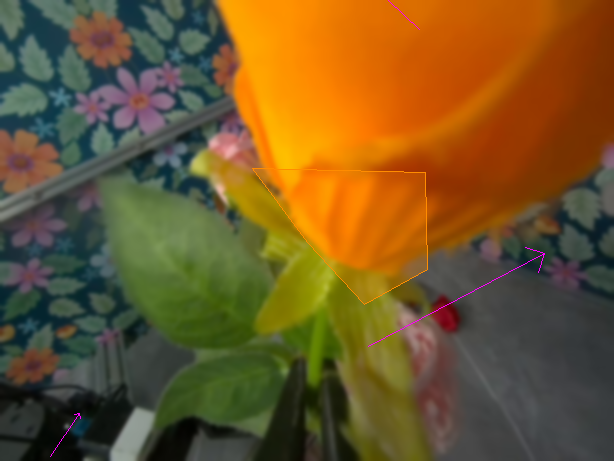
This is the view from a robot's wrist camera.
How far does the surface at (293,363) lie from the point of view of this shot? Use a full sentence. From the viewpoint of this photo, the surface at (293,363) is 8.6 cm away.
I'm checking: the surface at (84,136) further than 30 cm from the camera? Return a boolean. true
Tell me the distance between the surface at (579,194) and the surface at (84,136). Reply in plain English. Straight-line distance, the surface at (579,194) to the surface at (84,136): 98.1 cm.
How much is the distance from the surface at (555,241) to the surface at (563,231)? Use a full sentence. A straight line from the surface at (555,241) to the surface at (563,231) would be 2.4 cm long.
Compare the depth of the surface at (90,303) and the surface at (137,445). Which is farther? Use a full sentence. In this photo, of the surface at (90,303) and the surface at (137,445), the more distant one is the surface at (90,303).
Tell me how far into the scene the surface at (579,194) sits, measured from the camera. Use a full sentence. Along the camera's viewing axis, the surface at (579,194) is 40.3 cm out.
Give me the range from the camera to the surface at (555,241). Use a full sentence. The depth of the surface at (555,241) is 46.4 cm.
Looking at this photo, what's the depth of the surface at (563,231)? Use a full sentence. The distance from the camera to the surface at (563,231) is 44.7 cm.
